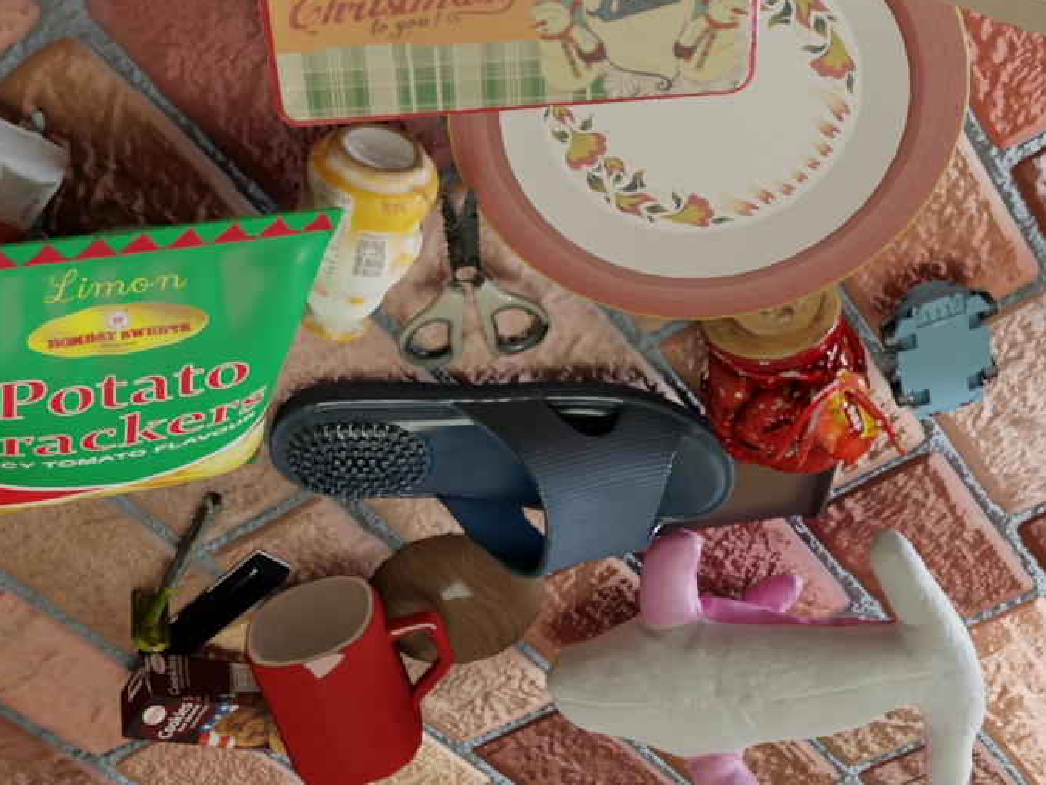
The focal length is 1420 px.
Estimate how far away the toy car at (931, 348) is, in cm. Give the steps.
Edges: (936, 280), (936, 413)
Physical size: about 7.3 cm
Size in the image = 413 - 280 = 133 px
Distance = focal length * physical size / size in the image = 1420 * 7.3 / 133 = 77.9 cm
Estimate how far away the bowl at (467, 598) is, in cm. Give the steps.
Edges: (370, 583), (545, 583)
Physical size: about 11.0 cm
Size in the image = 545 - 370 = 175 px
Distance = focal length * physical size / size in the image = 1420 * 11.0 / 175 = 89.3 cm
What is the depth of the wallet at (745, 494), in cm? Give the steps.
Edges: (669, 526), (823, 508)
Physical size: about 9.2 cm
Size in the image = sqrt((823 - 669)^2 + (526 - 508)^2) = 155 px
Distance = focal length * physical size / size in the image = 1420 * 9.2 / 155 = 84.3 cm
